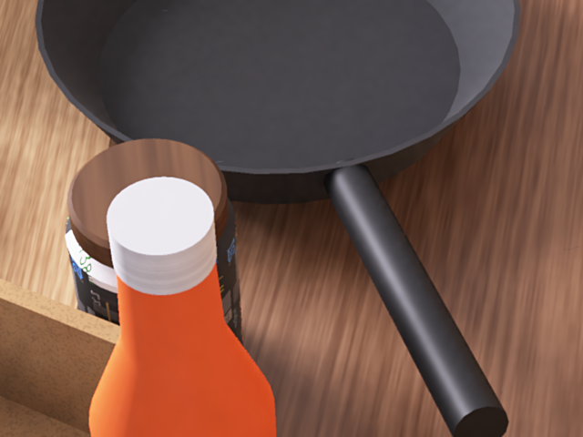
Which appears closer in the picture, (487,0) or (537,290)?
(537,290)

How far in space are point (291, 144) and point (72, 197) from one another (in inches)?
7.46

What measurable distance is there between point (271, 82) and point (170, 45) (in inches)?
2.38

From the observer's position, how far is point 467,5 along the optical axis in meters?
0.85

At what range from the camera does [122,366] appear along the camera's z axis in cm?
49.8

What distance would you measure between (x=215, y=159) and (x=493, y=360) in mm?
174

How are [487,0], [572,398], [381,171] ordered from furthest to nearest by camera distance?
[487,0], [381,171], [572,398]

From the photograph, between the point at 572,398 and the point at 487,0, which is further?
the point at 487,0

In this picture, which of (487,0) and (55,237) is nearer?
(55,237)

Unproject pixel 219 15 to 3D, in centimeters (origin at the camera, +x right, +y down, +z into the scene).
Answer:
(-3.8, -10.8, 87.0)

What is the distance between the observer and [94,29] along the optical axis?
85.0 centimetres

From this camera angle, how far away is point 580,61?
0.85 meters

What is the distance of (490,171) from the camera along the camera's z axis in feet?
2.60

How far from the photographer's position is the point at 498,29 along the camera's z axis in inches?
32.01

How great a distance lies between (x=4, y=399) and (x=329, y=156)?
0.20m

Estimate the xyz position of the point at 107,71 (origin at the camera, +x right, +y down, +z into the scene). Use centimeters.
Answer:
(-9.5, -7.6, 84.1)

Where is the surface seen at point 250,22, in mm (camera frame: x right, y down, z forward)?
(-22, -104, 866)

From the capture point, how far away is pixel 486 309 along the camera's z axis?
28.91 inches

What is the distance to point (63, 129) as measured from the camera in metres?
0.82

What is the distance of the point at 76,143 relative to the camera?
811mm

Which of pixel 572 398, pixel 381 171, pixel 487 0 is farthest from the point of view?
pixel 487 0

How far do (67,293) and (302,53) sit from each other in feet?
0.63

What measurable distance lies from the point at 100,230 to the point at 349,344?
0.15 metres
